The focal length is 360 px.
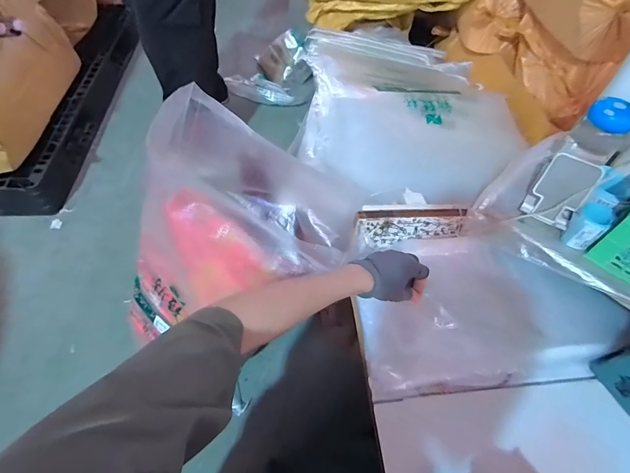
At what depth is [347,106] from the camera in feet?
3.13

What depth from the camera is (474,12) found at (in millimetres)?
1304

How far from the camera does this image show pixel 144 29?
1.03m

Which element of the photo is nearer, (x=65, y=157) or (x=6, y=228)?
(x=6, y=228)

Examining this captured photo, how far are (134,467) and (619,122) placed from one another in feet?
2.30

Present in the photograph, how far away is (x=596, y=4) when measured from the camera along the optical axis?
83.5cm

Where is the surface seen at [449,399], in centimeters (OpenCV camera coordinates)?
(18.5, 22.5, 50.2)

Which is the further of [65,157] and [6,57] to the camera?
[65,157]

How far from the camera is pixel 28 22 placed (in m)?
1.23

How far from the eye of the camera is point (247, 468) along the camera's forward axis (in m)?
0.81

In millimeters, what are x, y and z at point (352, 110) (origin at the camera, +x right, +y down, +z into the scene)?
(99, -330, 952)

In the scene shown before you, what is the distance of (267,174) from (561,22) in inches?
34.95

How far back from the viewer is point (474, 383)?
0.52m

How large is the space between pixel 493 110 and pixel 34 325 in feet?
4.87

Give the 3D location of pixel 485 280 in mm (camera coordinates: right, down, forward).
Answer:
(288, 74, 613)

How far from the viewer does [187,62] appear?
3.517ft

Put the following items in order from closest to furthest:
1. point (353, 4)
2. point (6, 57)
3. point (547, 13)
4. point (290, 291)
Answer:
1. point (290, 291)
2. point (547, 13)
3. point (6, 57)
4. point (353, 4)

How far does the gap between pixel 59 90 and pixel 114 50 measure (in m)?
0.52

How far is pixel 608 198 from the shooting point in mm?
537

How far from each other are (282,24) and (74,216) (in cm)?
180.8

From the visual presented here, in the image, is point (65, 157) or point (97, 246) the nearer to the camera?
point (97, 246)

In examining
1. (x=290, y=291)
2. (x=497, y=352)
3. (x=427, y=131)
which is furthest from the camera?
(x=427, y=131)

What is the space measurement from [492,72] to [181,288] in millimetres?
1351
